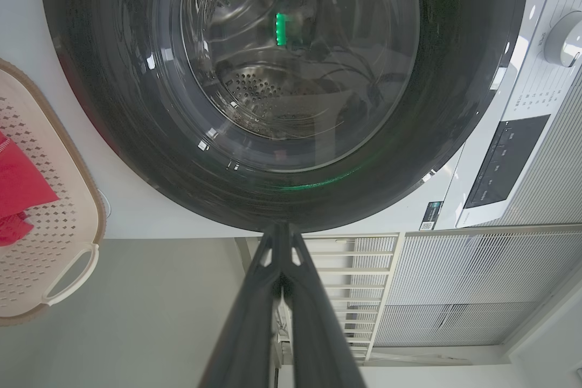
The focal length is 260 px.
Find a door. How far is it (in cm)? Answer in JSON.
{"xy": [114, 135], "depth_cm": 33.8}
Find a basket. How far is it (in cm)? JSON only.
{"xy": [70, 199], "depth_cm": 41.6}
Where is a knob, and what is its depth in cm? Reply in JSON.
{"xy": [566, 37], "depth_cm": 28.0}
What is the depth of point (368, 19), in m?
0.31
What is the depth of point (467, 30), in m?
0.26
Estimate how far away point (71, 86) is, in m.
0.31
